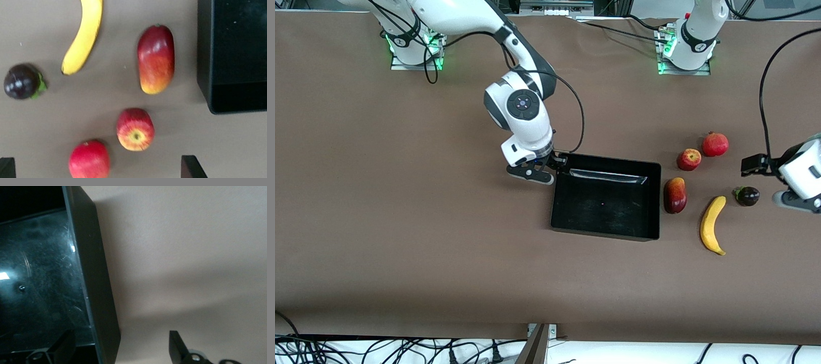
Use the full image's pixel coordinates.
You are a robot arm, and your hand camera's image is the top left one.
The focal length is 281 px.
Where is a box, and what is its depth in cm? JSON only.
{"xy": [206, 32], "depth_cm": 43.4}
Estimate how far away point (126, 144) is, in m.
0.49
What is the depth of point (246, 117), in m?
0.55
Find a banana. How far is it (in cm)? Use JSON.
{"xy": [83, 17], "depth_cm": 46.5}
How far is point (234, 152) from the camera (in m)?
0.57
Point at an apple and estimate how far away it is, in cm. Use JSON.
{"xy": [135, 129], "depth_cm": 48.3}
